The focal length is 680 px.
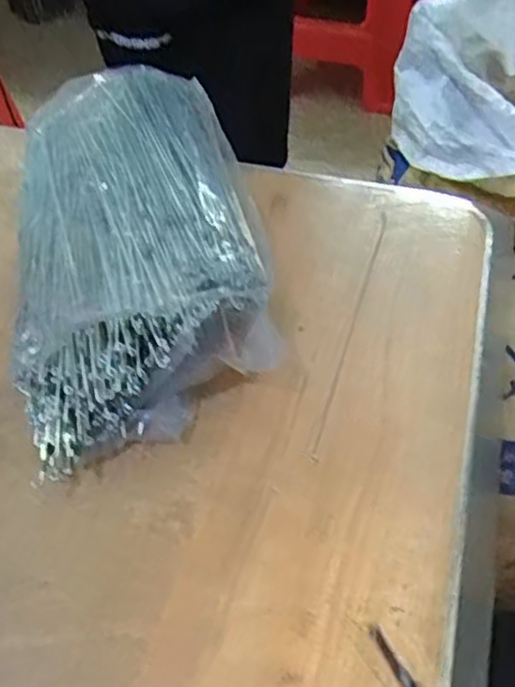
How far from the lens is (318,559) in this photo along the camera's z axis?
266mm

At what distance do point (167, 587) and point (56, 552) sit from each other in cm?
4.7

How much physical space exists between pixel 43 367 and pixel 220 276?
0.278 ft

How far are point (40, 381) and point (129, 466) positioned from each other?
5.2 centimetres

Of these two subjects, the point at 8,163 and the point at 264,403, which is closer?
the point at 264,403

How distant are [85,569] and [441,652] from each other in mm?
137

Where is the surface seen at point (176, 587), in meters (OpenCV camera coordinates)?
(-0.031, 0.094, 0.259)

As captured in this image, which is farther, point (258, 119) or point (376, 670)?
point (258, 119)

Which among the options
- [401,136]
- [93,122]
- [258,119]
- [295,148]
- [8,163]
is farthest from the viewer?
[295,148]

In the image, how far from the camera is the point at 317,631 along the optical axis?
9.75 inches

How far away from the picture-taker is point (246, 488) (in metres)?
0.28

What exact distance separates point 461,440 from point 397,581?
7.3cm

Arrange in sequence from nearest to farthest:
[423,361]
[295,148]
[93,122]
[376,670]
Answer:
[376,670] → [423,361] → [93,122] → [295,148]

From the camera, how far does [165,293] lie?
29.5 centimetres

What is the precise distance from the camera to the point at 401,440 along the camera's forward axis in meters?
0.30

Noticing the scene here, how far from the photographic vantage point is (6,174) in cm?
43.0

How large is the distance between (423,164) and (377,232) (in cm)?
12.3

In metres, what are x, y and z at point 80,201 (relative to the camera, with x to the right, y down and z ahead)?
(-0.091, -0.073, 0.352)

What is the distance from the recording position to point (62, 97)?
0.41 metres

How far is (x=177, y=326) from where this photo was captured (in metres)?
0.28

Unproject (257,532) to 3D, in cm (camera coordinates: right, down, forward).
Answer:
(0.0, 7.7, 27.3)

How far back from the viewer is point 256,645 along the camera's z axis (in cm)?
24.5

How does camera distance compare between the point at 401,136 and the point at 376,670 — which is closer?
the point at 376,670
